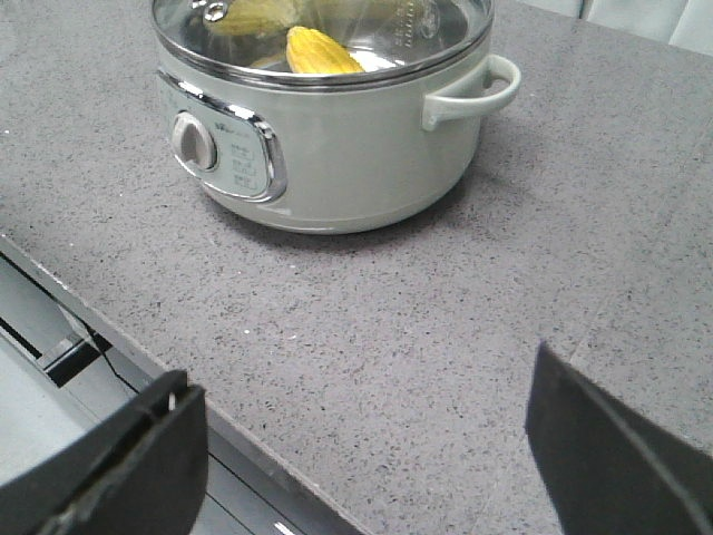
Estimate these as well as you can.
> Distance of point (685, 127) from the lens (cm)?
52.3 centimeters
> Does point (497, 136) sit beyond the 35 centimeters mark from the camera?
yes
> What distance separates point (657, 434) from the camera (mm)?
83 millimeters
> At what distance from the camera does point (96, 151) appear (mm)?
495 millimeters
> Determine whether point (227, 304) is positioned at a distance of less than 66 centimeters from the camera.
yes
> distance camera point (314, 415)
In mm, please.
321 millimeters
